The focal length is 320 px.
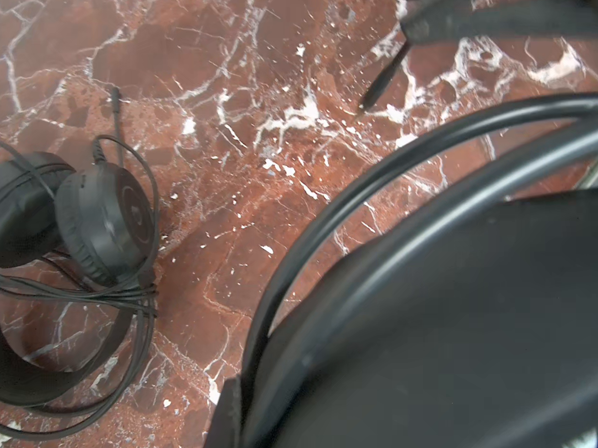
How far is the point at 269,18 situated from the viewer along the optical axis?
389 mm

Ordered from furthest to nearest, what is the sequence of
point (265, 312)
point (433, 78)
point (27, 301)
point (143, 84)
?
point (433, 78)
point (143, 84)
point (27, 301)
point (265, 312)

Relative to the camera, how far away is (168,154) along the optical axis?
34.1 cm

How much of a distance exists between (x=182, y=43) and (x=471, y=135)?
0.390m

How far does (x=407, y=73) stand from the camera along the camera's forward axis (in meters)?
0.391

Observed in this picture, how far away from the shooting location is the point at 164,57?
365 mm

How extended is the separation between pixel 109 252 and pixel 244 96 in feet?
0.734

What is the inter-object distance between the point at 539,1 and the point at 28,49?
49.2 cm

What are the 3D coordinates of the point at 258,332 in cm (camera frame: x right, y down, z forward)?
(-1.2, 2.8, 8.8)

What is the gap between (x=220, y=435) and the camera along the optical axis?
7.1 cm

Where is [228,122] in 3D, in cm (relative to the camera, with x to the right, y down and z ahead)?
(-8.2, -10.9, 35.6)

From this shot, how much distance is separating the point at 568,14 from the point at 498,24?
0.067 feet

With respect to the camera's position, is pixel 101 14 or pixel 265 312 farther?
pixel 101 14

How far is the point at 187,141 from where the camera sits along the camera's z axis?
34.7cm

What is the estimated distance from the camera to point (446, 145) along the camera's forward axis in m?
0.080

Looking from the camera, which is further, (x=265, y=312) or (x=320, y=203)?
(x=320, y=203)

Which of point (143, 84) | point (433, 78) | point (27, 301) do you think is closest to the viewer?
point (27, 301)

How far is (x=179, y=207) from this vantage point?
33.1 centimetres

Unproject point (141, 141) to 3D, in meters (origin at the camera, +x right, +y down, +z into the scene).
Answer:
(-0.180, -0.087, 0.341)

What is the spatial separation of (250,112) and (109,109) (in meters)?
0.165

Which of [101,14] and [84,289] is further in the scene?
[101,14]

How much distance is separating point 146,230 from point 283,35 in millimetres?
272

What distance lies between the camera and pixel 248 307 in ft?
1.043
